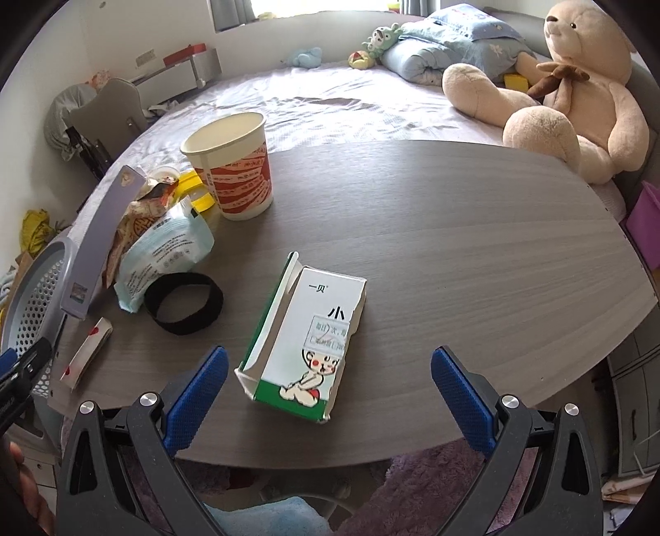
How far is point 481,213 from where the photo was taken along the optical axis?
198 millimetres

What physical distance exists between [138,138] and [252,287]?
3.774ft

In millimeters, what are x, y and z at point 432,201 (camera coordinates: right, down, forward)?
(92, -67, 209)

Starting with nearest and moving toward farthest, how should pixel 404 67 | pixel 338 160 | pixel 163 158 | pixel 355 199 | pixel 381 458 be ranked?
pixel 381 458, pixel 355 199, pixel 338 160, pixel 163 158, pixel 404 67

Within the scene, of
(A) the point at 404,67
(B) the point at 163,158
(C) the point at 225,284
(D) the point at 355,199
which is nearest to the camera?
(C) the point at 225,284

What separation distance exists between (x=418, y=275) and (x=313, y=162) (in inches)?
6.74

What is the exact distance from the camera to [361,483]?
0.501m

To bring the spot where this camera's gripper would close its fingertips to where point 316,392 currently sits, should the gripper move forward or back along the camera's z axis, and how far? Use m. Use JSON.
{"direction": "back", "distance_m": 0.022}

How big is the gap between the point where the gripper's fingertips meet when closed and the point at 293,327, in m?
0.023

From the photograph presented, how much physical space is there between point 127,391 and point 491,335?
261 mm

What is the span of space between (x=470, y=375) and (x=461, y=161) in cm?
26.2

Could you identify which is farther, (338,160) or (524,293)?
(338,160)

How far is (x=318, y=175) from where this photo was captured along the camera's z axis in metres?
0.240

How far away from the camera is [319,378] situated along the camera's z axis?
110mm

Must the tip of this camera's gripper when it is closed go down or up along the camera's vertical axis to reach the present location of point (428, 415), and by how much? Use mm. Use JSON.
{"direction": "down", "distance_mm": 40}

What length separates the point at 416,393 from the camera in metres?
0.125

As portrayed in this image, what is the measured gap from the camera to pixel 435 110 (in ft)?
1.984

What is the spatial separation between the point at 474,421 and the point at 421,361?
0.070 meters

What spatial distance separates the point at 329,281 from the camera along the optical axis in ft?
0.457

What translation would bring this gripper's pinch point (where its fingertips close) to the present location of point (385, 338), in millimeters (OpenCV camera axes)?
(32, 1, 16)

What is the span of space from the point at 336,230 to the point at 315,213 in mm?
28

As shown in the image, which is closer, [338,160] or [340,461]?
[340,461]

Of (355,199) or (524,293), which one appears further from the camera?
(355,199)

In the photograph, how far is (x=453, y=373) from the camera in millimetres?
87

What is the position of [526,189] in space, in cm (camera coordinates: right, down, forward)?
(23.3, -10.4, 22.1)

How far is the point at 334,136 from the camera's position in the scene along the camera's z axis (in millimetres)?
491

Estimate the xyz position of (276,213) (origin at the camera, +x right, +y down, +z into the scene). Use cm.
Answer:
(-4.6, -5.5, 21.3)
